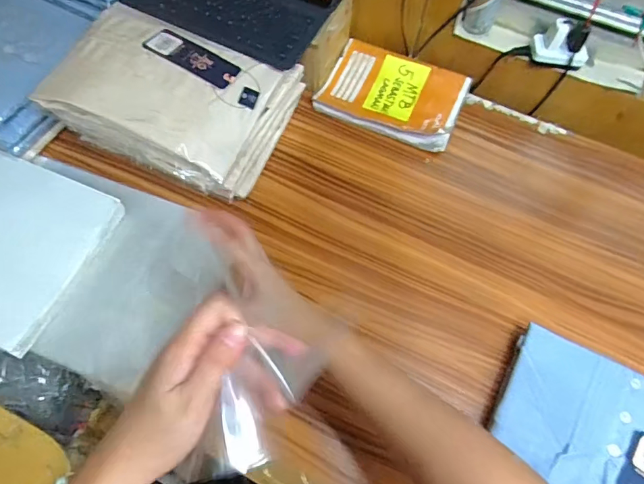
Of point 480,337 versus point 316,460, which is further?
point 480,337

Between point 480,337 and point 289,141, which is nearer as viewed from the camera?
point 480,337

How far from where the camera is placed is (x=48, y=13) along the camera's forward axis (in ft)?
2.10

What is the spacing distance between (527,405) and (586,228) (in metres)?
0.27

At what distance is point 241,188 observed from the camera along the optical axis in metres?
0.58

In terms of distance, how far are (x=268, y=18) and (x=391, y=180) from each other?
0.27 m

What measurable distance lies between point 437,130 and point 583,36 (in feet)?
0.71

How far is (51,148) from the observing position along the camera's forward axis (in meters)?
0.63

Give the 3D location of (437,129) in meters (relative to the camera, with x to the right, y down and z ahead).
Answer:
(0.163, -0.158, 0.621)

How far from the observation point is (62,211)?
561mm

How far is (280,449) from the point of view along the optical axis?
46.8 cm

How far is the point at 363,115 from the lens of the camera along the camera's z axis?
25.98 inches

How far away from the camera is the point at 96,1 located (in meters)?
0.60

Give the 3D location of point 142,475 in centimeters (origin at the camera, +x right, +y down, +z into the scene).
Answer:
(-10.2, 13.3, 25.1)

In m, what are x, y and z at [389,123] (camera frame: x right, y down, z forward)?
(0.099, -0.175, 0.652)

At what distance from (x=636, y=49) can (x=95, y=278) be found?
76.7cm

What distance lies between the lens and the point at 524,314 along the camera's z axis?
0.54 meters

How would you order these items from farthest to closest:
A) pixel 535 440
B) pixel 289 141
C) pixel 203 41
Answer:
1. pixel 289 141
2. pixel 203 41
3. pixel 535 440

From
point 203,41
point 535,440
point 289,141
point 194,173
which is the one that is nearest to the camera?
point 535,440

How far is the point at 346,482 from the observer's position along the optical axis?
0.46 meters

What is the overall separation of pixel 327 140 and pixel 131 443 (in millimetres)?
489

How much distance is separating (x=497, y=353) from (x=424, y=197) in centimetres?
22.4
